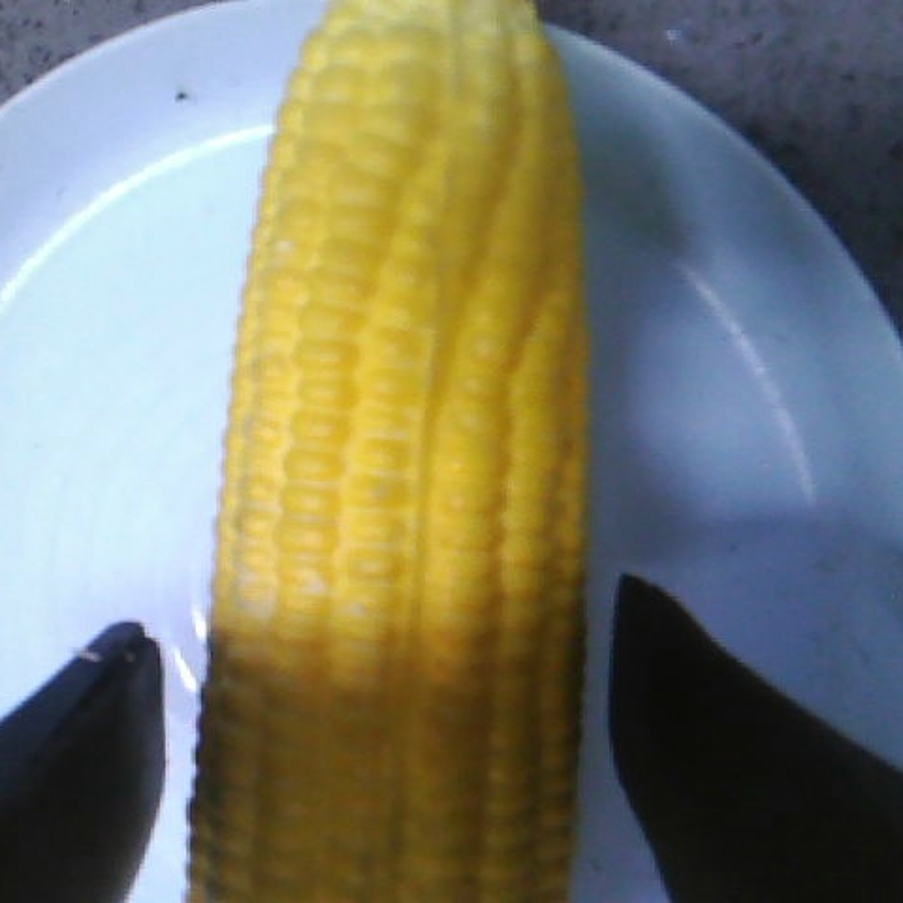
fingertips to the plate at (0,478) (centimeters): 9
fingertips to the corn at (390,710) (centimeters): 2
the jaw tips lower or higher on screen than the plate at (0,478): lower
